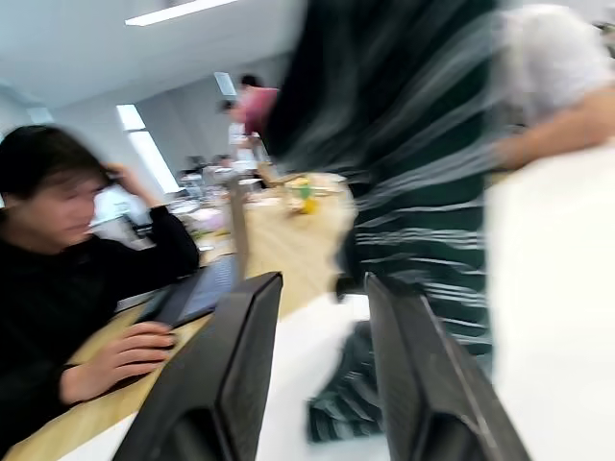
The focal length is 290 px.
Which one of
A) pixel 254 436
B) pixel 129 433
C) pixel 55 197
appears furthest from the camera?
pixel 55 197

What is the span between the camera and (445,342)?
0.206 feet

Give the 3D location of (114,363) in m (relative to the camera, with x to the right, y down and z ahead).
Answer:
(-0.281, 0.162, 0.414)

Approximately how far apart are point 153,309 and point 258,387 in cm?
66.2

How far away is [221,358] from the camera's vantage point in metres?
0.060

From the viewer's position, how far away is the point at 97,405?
1.344 feet

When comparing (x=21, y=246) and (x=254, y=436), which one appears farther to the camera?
(x=21, y=246)

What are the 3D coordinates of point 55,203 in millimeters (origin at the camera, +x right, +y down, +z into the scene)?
(-463, -84, 521)

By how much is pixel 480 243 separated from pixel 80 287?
75.8 cm

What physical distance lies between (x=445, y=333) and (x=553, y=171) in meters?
0.617

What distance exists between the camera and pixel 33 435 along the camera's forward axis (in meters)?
0.399

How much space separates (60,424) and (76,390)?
49 millimetres

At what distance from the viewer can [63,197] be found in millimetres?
526

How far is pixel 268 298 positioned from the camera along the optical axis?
83mm

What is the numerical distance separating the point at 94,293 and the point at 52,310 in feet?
0.298

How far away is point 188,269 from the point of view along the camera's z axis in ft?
2.439

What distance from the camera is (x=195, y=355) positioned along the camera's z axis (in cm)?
6.1

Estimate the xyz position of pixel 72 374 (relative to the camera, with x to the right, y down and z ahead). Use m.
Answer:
(-0.349, 0.181, 0.420)

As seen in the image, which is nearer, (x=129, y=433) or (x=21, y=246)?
(x=129, y=433)

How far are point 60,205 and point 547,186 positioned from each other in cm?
84.0

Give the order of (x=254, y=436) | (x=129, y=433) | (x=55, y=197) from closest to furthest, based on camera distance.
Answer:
(x=129, y=433) < (x=254, y=436) < (x=55, y=197)

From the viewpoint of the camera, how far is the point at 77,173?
1.736 ft
